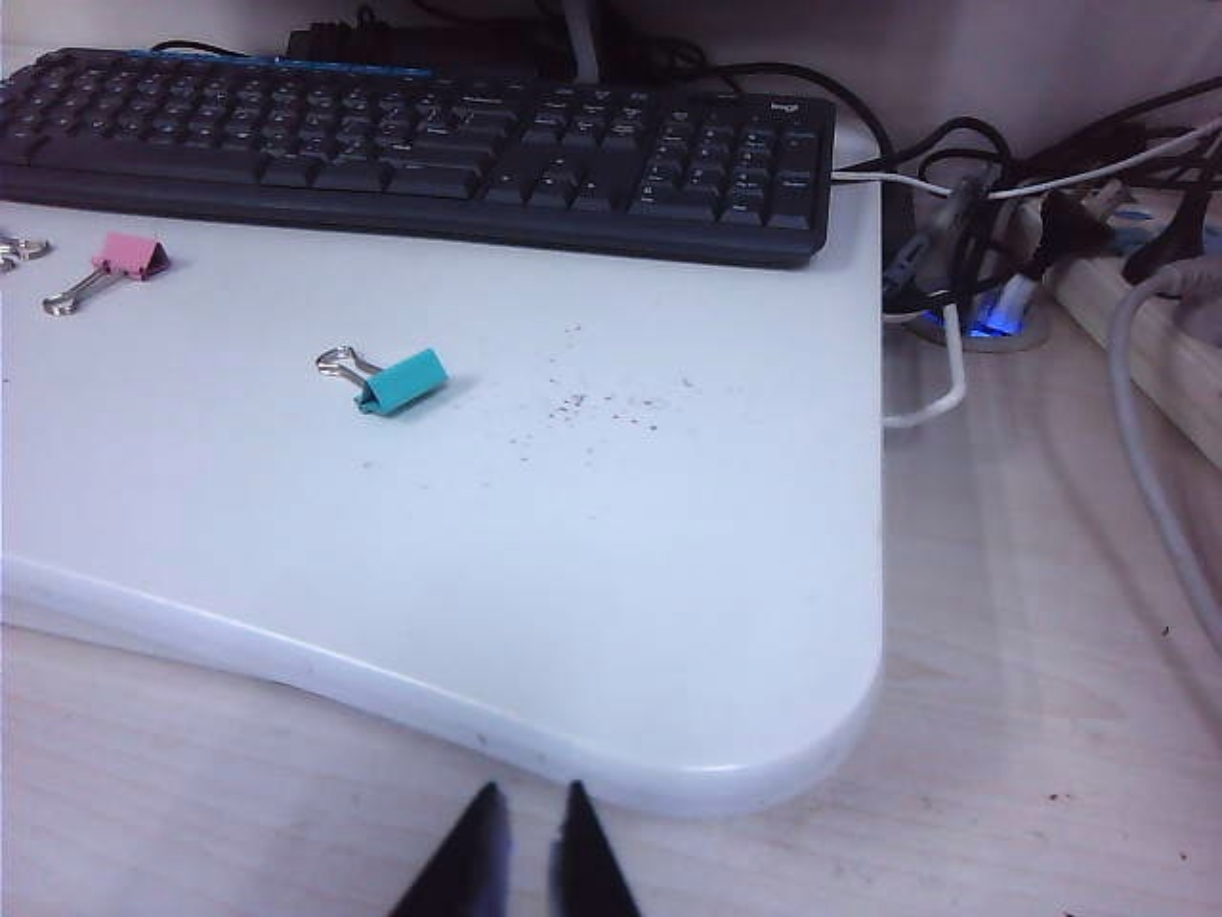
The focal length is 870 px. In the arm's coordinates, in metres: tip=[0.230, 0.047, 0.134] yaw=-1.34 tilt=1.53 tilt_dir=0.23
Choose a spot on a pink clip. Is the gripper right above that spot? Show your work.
Pink clip: pixel (130, 258)
Going straight down, the gripper lands: below the picture
Gap right in the picture ~ -0.190 m
Gap up in the picture ~ 0.270 m
Picture right, in the arm's axes = (cos(yaw), sin(yaw)) = (cos(-1.34), sin(-1.34)) = (0.229, -0.973)
Picture up, in the arm's axes = (-sin(yaw), cos(yaw)) = (0.973, 0.229)
Move = gap right * picture right + gap up * picture up = -0.190 * (0.229, -0.973) + 0.270 * (0.973, 0.229) = (0.219, 0.247) m
Goal = tip + move = (0.230, 0.047) + (0.219, 0.247) = (0.449, 0.294) m
Distance to move = sqrt(0.219**2 + 0.247**2) = 0.330 m
Lined up (within 0.02 m)? 0.330 >= 0.02, so no
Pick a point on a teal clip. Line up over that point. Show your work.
Teal clip: pixel (398, 379)
Going straight down, the gripper lands: below the picture
Gap right in the picture ~ -0.064 m
Gap up in the picture ~ 0.181 m
Picture right, in the arm's axes = (cos(yaw), sin(yaw)) = (cos(-1.34), sin(-1.34)) = (0.229, -0.973)
Picture up, in the arm's axes = (-sin(yaw), cos(yaw)) = (0.973, 0.229)
Move = gap right * picture right + gap up * picture up = -0.064 * (0.229, -0.973) + 0.181 * (0.973, 0.229) = (0.161, 0.104) m
Goal = tip + move = (0.230, 0.047) + (0.161, 0.104) = (0.391, 0.151) m
Distance to move = sqrt(0.161**2 + 0.104**2) = 0.192 m
Lined up before the move (within 0.02 m)? 0.192 >= 0.02, so no
